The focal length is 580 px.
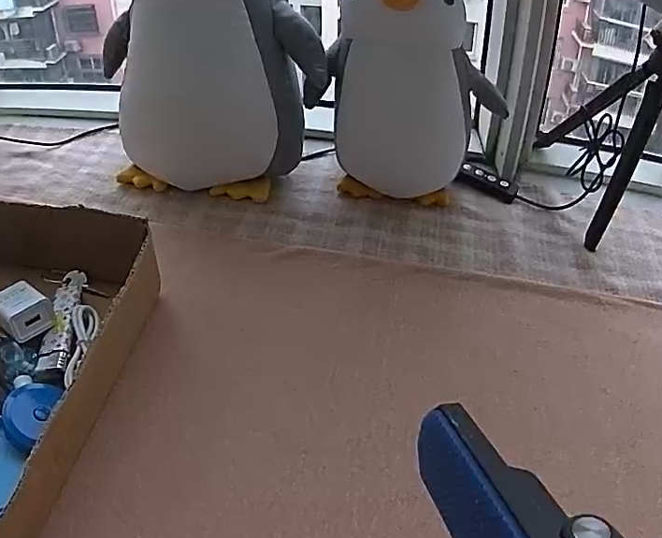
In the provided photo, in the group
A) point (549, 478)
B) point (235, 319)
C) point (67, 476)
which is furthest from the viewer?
point (235, 319)

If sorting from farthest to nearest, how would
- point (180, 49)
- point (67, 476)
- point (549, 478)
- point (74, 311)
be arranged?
point (180, 49) > point (74, 311) > point (549, 478) > point (67, 476)

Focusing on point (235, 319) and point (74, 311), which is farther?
point (235, 319)

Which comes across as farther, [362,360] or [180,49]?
[180,49]

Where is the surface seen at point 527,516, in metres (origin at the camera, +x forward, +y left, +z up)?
(0.081, -0.032, -0.038)

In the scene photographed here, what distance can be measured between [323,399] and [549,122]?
15.07 inches

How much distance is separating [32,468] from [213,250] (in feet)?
0.83

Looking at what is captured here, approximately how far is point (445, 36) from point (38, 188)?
41.9 centimetres

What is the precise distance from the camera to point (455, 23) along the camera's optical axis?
1.428ft

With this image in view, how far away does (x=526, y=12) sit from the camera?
1.518 feet

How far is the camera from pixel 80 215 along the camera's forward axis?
39.9 centimetres

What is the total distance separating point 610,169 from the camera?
0.50 m

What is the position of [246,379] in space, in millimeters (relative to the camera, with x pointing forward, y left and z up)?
(377, 55, -73)

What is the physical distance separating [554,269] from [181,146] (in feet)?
1.14

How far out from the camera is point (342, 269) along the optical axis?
1.515 feet

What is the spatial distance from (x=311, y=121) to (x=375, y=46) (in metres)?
0.17

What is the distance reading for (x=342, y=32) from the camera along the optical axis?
46.7cm

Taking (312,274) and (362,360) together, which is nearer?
(362,360)

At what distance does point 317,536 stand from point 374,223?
0.29 meters

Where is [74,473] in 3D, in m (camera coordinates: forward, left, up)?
(0.311, 0.151, -0.127)

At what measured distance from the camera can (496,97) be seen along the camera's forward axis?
1.566 ft

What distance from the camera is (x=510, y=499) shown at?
8.5 centimetres

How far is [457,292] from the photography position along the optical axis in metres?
0.45
